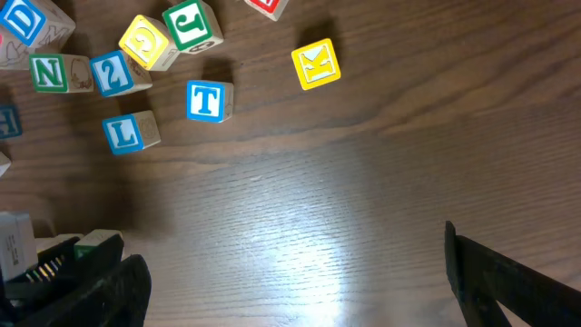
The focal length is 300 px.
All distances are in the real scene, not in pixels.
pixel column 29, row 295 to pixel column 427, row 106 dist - 33.5 cm.
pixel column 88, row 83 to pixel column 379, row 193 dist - 28.2 cm.
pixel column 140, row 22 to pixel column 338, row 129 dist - 17.9 cm.
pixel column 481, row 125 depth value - 25.2 cm.
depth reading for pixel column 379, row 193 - 27.5 cm.
